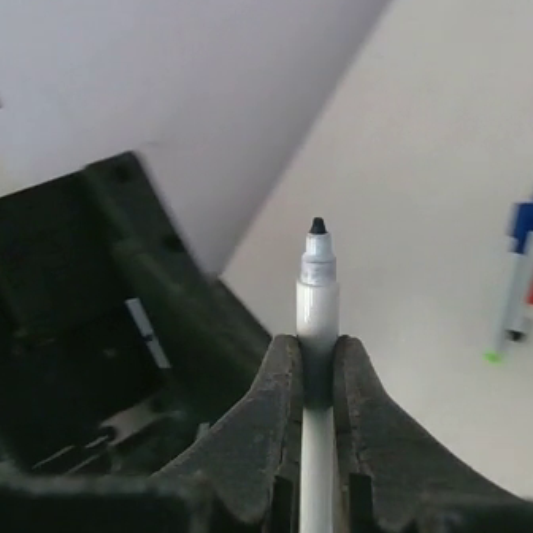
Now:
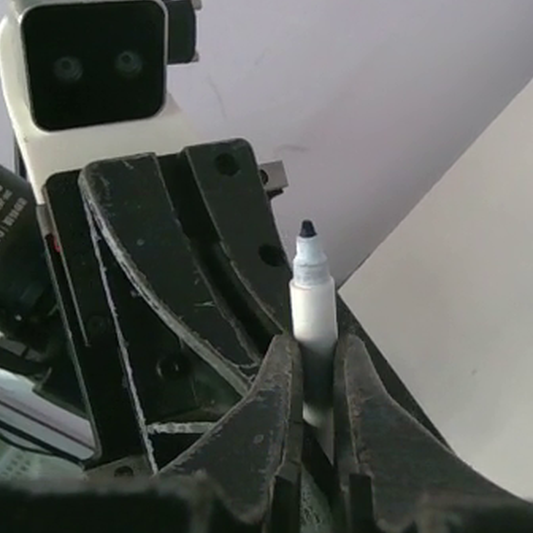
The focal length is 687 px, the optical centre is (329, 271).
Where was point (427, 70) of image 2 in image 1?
[269, 48]
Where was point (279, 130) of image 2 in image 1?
[133, 131]
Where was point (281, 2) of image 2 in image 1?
[107, 3]
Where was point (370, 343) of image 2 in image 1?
[256, 323]
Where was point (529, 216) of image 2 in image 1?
[380, 174]
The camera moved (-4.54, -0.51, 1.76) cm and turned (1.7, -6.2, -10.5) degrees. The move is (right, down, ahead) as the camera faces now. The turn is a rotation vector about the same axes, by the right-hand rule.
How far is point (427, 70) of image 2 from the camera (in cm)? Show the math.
In image 1: (269, 48)
Lens distortion: small
Corrected for the turn = (269, 48) rotated by (-1.7, 6.2, 10.5) degrees = (383, 70)
Disparity in x = 383 − 427 = -44 px
Pixels from centre = 383 − 329 = 54 px
Depth = (focal length × move right − pixels from centre × move ahead) ÷ disparity = (687 × (-4.54) − 54 × 1.76) ÷ (-44) = (-3118.98 − 95.04) ÷ (-44) = -3214.02 ÷ (-44) = 73.0 cm
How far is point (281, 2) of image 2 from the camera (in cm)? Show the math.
In image 1: (107, 3)
Lens distortion: small
Corrected for the turn = (107, 3) rotated by (-1.7, 6.2, 10.5) degrees = (236, 4)
Disparity in x = 236 − 281 = -45 px
Pixels from centre = 236 − 329 = -93 px
Depth = (focal length × move right − pixels from centre × move ahead) ÷ disparity = (687 × (-4.54) − (-93) × 1.76) ÷ (-45) = (-3118.98 − (-163.68)) ÷ (-45) = -2955.3 ÷ (-45) = 65.7 cm
